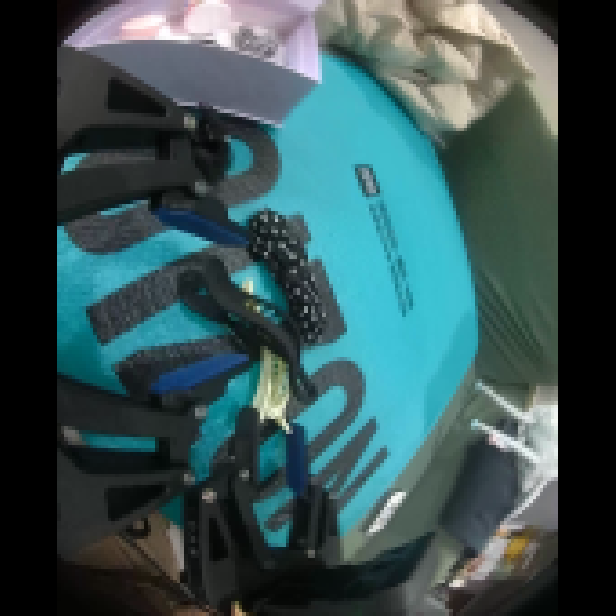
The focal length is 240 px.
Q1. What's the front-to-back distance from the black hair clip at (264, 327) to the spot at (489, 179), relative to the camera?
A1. Just about 234 millimetres.

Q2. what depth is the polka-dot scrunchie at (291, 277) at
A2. The depth is 157 millimetres.

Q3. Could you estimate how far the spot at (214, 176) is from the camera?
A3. Approximately 132 millimetres.

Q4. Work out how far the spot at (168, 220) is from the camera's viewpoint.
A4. Looks like 71 millimetres.

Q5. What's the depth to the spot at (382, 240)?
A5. 250 millimetres, roughly.

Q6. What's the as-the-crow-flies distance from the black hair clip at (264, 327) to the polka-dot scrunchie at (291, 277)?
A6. I'd say 50 millimetres.

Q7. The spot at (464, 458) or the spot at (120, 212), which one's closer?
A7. The spot at (120, 212), I think.

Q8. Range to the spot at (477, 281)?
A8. It's about 488 millimetres away.

